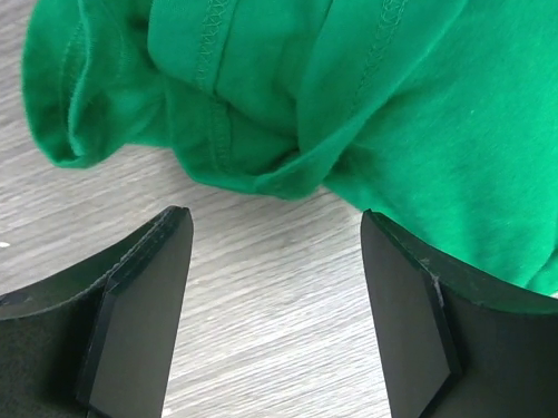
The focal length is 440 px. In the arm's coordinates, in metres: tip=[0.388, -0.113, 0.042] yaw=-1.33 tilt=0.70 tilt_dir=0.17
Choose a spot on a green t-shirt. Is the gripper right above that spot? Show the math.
Green t-shirt: pixel (426, 57)
Spot straight below the gripper: (271, 198)
Error right in the picture: about 0.040 m
Error up in the picture: about 0.053 m
Picture right, in the arm's axes = (cos(yaw), sin(yaw)) = (cos(-1.33), sin(-1.33)) = (0.238, -0.971)
Picture up, in the arm's axes = (-sin(yaw), cos(yaw)) = (0.971, 0.238)
Move = error right * picture right + error up * picture up = 0.040 * (0.238, -0.971) + 0.053 * (0.971, 0.238) = (0.061, -0.026) m
Goal = tip + move = (0.388, -0.113) + (0.061, -0.026) = (0.449, -0.139) m
Length of the move = sqrt(0.061^2 + (-0.026)^2) = 0.066 m
Lined up (within 0.02 m)? 0.066 >= 0.02, so no
